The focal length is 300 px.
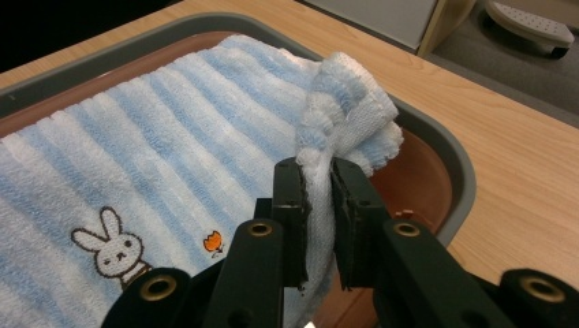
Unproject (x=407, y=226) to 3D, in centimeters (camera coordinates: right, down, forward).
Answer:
(2.8, 1.5, 7.0)

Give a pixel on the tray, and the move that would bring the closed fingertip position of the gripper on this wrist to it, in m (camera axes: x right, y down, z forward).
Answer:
(443, 146), offset (0.061, -0.014, 0.022)

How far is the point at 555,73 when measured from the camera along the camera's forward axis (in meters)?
1.267

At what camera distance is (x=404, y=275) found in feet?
0.184

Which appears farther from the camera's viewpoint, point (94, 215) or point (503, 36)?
point (503, 36)

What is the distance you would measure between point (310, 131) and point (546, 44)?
1730 mm

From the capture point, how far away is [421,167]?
0.484 ft

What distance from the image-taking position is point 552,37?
1.277 m

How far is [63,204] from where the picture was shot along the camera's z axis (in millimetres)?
103

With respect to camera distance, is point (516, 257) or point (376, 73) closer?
point (516, 257)

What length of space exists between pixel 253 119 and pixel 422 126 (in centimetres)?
8.1

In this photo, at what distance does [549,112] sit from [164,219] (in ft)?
4.825

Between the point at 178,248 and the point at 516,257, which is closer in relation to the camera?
the point at 178,248

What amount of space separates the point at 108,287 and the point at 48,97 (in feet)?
0.385

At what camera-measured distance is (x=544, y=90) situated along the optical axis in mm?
1201

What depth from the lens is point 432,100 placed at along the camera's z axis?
28.3cm

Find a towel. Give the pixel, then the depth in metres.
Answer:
[348, 103], 0.111 metres

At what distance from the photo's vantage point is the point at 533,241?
19.9 cm

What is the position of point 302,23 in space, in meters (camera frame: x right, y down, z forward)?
(0.016, -0.169, 0.359)
